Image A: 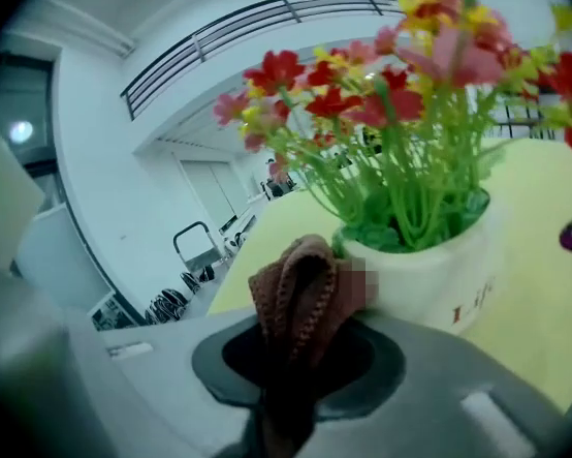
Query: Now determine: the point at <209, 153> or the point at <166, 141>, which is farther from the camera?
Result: the point at <209, 153>
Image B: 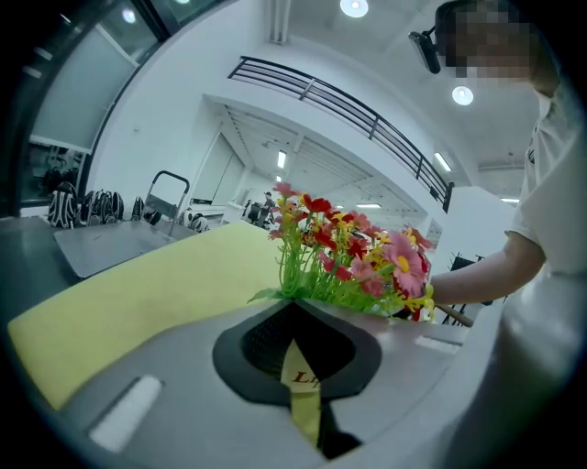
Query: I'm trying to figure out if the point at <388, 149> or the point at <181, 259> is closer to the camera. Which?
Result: The point at <181, 259> is closer to the camera.
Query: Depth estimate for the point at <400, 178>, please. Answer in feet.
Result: It's 7.4 ft away.
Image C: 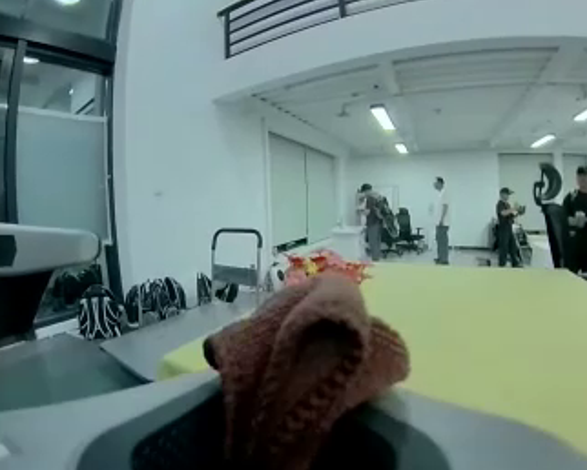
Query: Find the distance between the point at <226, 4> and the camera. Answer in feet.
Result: The point at <226, 4> sits about 10.1 ft away.
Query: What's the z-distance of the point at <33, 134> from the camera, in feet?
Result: The camera is 5.5 ft from the point at <33, 134>.
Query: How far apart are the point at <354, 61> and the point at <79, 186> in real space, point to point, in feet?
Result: Straight line: 9.3 ft.
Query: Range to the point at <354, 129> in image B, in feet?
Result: It's 6.6 ft away.
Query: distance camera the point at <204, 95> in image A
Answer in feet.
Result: 5.5 ft from the camera.
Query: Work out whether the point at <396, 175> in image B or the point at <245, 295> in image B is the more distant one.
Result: It's the point at <396, 175> in image B.
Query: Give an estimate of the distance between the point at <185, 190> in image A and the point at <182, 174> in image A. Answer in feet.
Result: Around 1.4 ft, point to point.
